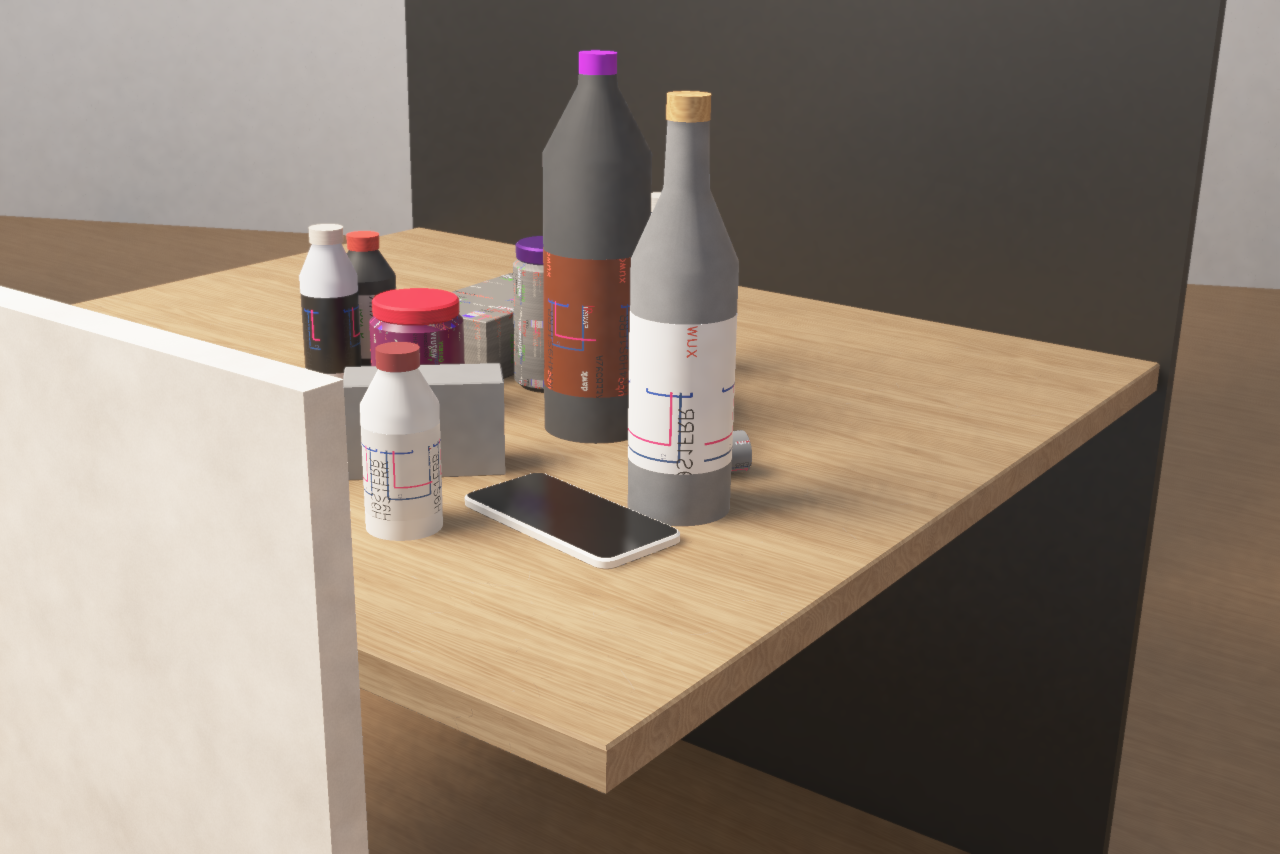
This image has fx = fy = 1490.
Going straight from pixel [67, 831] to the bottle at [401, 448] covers 0.35 m.
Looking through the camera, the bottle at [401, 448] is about 1.02 m away.
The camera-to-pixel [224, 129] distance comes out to 4.93 m.
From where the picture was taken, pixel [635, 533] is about 1.04 m away.
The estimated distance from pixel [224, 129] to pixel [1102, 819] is 4.04 m.
